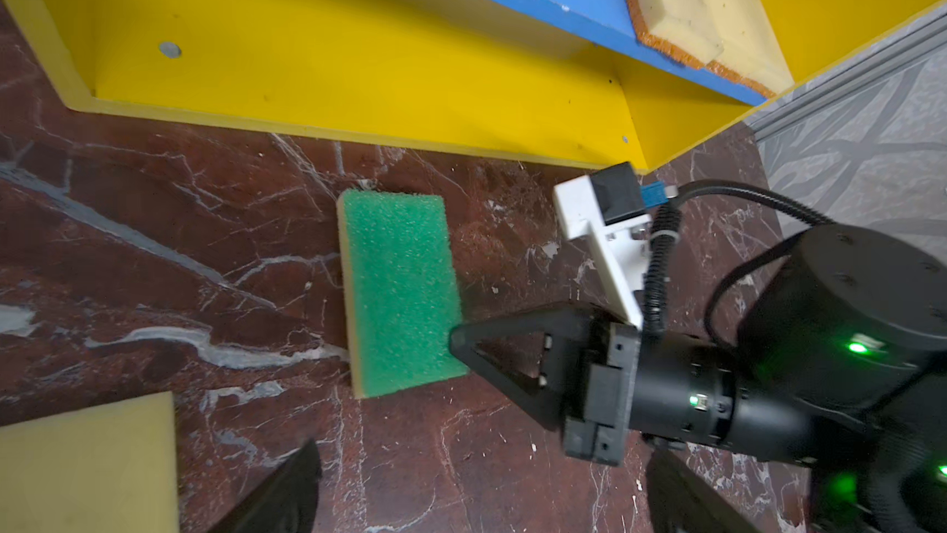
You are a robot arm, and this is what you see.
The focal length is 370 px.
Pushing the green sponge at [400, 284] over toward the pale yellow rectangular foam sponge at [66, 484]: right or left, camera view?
left
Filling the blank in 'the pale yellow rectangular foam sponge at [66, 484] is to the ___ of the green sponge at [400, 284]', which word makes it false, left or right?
right
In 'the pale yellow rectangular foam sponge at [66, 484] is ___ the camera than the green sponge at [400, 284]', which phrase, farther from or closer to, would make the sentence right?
closer to
